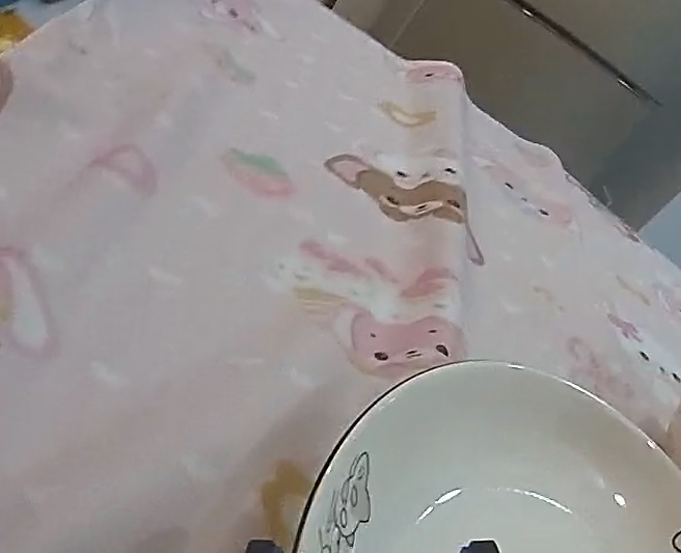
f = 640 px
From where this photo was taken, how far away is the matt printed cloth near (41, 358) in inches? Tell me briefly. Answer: Estimated at 5.9 inches.
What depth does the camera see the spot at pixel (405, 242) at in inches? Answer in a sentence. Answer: It's about 10.8 inches away.
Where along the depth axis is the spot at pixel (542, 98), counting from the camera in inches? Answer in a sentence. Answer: The depth is 47.1 inches.
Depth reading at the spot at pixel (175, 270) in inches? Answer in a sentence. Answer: It's about 7.7 inches away.
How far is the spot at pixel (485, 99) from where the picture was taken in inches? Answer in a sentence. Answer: The spot at pixel (485, 99) sits about 48.0 inches away.
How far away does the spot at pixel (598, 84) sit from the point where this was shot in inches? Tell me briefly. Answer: About 45.7 inches.
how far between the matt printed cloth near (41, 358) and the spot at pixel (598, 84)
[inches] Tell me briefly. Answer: Somewhere around 48.6 inches.
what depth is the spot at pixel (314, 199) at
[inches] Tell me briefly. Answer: Roughly 10.3 inches from the viewpoint.
